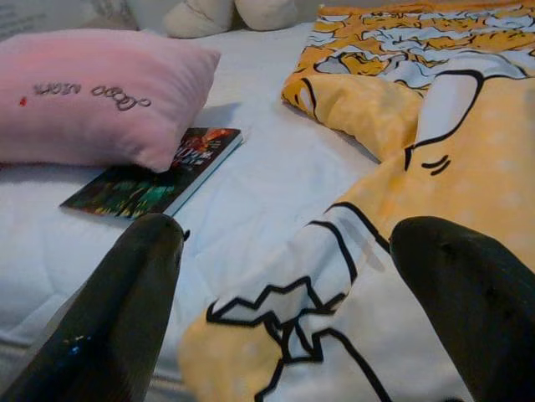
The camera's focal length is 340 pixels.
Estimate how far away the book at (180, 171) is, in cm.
41.7
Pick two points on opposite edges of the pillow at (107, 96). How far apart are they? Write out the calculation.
Physical span ~ 17.4 cm
Opposite edges: (103, 164), (111, 30)
Apparent span = sqrt((111 - 103)**2 + (164 - 30)**2) = 134 px
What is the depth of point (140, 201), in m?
0.367
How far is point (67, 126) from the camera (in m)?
0.380
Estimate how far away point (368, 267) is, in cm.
25.6
